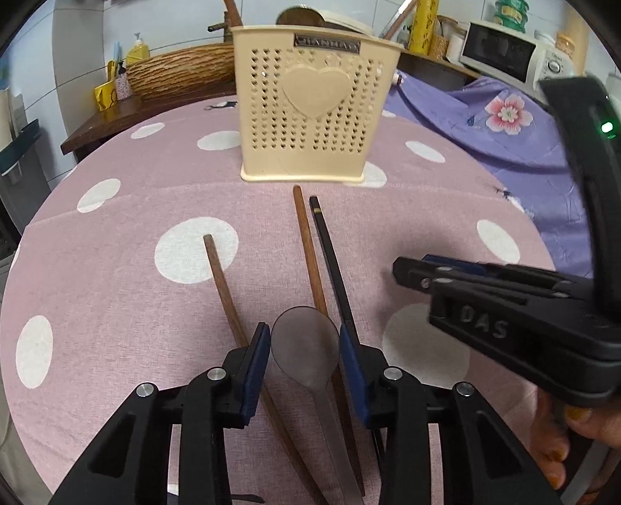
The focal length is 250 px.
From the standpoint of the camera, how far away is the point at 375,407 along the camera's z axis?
6.1 cm

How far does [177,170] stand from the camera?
248 mm

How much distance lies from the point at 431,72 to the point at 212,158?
3.883 feet

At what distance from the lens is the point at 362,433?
10.6 centimetres

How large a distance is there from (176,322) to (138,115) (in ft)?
2.033

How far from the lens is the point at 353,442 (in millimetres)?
102

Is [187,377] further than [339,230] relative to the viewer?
No

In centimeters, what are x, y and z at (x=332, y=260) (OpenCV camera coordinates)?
(1.6, 0.5, 17.8)

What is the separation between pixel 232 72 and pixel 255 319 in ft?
2.463

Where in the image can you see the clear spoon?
(306,348)

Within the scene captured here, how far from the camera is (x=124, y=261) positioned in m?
0.160

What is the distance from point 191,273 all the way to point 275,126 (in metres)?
0.145

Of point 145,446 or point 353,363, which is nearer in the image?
point 145,446

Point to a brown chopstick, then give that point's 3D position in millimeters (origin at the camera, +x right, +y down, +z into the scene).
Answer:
(311,255), at (1, 2, 181)

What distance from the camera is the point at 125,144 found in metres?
0.305

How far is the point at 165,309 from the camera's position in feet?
0.461

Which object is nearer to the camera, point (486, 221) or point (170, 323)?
point (170, 323)

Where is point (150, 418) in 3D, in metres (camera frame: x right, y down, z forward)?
(-0.047, 0.048, 0.048)

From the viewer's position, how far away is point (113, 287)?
0.470 feet

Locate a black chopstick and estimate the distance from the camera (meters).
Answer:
(332,263), 0.176 meters
